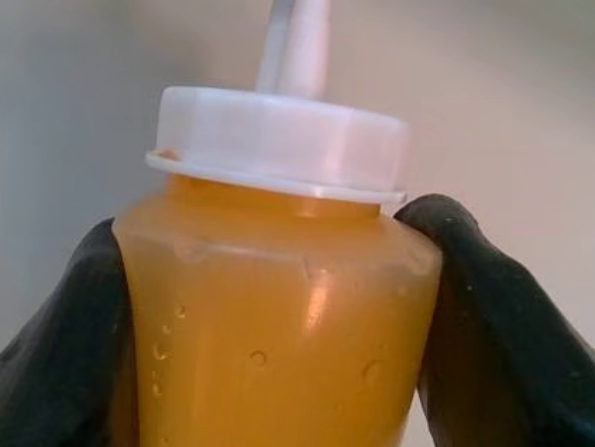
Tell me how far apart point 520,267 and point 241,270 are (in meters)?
0.04

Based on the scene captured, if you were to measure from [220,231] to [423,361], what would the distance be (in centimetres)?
4.0

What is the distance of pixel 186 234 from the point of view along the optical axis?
0.209 ft

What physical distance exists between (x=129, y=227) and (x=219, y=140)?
16 millimetres

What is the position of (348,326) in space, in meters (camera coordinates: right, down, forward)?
(0.006, 0.012, 0.066)

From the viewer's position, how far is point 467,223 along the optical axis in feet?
0.28

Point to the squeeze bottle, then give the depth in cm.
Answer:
[277,370], 6.5 cm

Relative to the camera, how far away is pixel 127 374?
0.209ft

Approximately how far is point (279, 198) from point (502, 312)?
2.9cm

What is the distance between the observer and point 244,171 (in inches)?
2.60

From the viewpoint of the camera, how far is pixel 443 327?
7.9 centimetres

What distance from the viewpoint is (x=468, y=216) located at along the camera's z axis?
0.09m

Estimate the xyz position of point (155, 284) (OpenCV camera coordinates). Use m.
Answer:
(-0.016, 0.007, 0.065)

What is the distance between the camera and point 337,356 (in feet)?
0.22

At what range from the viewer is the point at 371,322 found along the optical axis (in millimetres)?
68
